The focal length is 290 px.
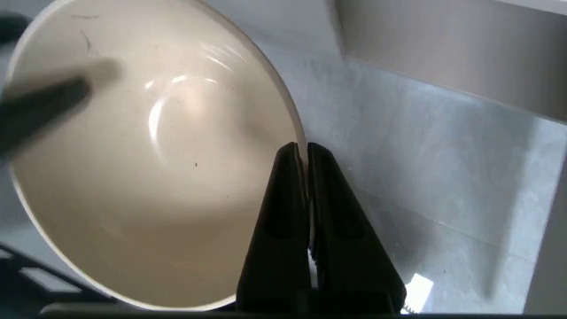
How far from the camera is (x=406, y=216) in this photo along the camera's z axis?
66.4cm

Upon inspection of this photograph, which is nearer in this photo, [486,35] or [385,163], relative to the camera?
[486,35]

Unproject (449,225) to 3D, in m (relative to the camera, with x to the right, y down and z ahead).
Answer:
(0.370, 0.149, 0.639)

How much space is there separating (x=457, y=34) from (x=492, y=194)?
343mm

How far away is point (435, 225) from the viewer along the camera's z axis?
2.124 feet

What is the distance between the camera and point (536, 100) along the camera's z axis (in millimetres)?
478

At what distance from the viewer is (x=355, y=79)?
26.53 inches

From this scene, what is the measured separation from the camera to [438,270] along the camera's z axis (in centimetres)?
65.1

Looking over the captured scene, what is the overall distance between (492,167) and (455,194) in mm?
91

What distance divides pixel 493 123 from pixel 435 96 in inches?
4.98

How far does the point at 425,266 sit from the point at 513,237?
0.186 m

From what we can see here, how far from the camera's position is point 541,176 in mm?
582

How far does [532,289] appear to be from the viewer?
0.487 m

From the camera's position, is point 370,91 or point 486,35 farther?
point 370,91

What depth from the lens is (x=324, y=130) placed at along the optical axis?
2.311ft

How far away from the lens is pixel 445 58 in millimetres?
513

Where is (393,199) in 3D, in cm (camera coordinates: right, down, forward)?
(25.8, 9.6, 67.0)

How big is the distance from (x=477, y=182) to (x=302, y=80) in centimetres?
45.1

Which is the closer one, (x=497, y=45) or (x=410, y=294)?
(x=497, y=45)

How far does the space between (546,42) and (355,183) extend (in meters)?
0.419

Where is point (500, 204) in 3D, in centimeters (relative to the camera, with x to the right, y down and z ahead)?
(46.0, 9.7, 60.8)
